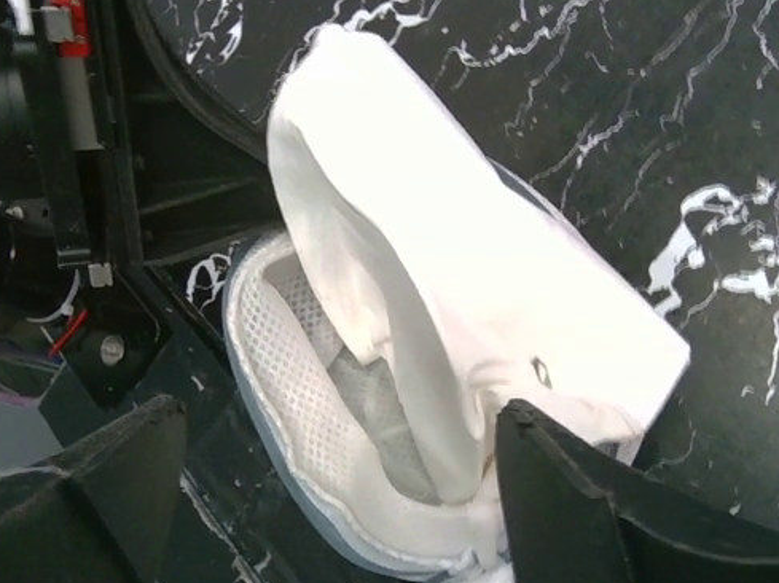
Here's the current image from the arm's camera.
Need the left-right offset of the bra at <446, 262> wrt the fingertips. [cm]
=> 3.1 cm right
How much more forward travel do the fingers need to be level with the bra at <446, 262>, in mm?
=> approximately 67 mm
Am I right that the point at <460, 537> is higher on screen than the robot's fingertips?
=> no
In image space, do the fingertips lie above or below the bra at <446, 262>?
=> below
